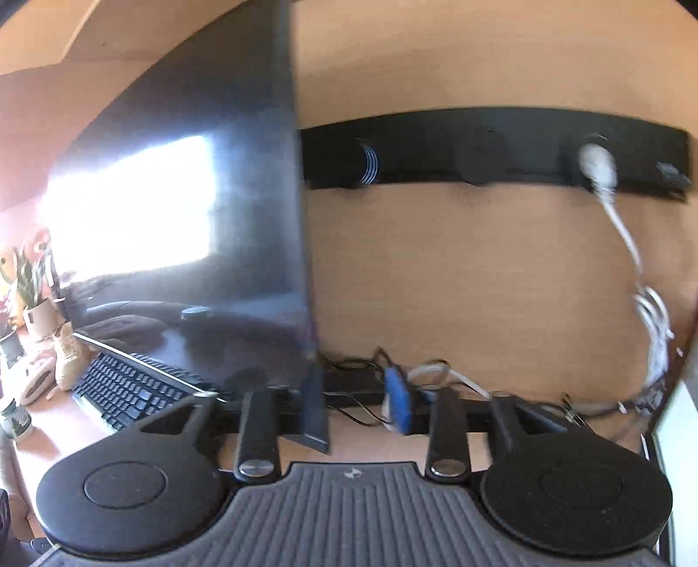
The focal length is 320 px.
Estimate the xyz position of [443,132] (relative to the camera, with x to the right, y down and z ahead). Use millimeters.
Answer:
(88, -166, 280)

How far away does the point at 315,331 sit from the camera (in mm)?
220

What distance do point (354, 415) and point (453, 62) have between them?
0.43 meters

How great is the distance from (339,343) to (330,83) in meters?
0.34

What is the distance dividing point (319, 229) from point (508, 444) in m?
0.37

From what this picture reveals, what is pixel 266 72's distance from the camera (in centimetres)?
16.3

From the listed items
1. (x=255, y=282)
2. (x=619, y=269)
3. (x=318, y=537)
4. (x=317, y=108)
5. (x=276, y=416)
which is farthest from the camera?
(x=317, y=108)

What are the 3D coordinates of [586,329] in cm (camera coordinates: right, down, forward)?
(27.2, 3.1, 31.2)

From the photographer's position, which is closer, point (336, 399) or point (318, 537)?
point (318, 537)

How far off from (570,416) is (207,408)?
41.0cm

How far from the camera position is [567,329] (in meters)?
0.32

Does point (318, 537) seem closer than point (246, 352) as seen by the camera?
Yes

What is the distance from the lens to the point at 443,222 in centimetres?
33.6

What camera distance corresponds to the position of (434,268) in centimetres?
36.1

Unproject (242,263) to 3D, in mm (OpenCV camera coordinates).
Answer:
(-79, -28, 223)

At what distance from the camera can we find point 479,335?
1.208 ft

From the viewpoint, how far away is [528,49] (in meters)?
0.22

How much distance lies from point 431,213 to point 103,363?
625 millimetres

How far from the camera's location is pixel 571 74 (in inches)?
8.25

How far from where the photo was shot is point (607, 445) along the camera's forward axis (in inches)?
2.08

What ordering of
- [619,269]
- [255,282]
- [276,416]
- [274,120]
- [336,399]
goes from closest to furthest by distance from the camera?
[276,416], [274,120], [255,282], [619,269], [336,399]

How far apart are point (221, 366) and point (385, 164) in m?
0.26

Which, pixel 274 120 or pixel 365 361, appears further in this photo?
pixel 365 361
